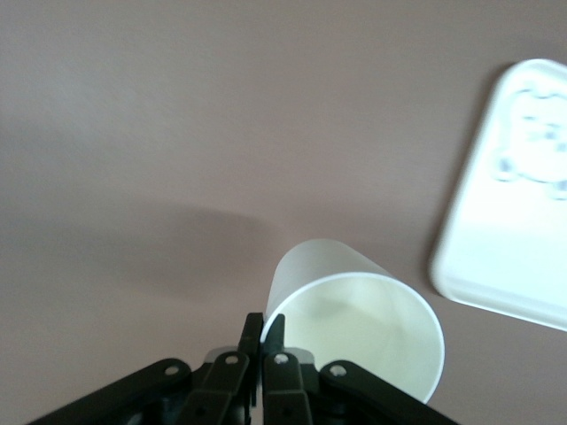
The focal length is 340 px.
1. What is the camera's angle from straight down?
about 9 degrees
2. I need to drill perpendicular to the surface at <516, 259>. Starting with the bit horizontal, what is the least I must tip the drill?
about 89 degrees
